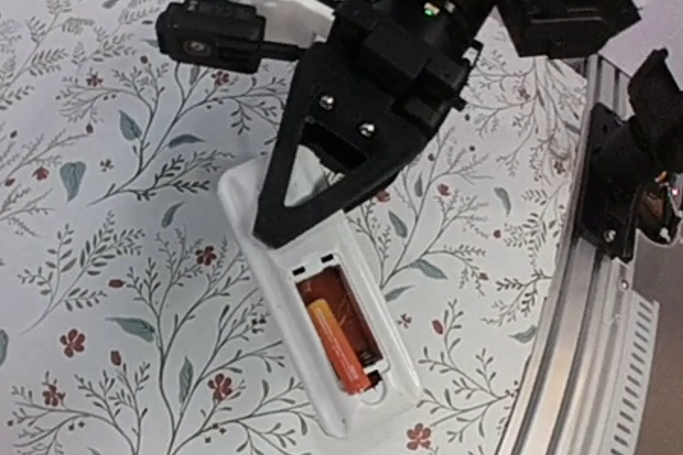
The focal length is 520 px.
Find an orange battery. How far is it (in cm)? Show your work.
Position in the image: (336, 346)
Endpoints: (314, 301), (361, 392)
Size in the image = √((361 - 314)² + (392 - 301)²) = 102 px
Actual size ≈ 4.3 cm
Depth = focal length × actual size / size in the image = 520 × 4.3 / 102 = 21.9 cm
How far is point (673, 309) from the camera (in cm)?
40.2
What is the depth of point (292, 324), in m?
0.218
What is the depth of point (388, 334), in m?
0.218
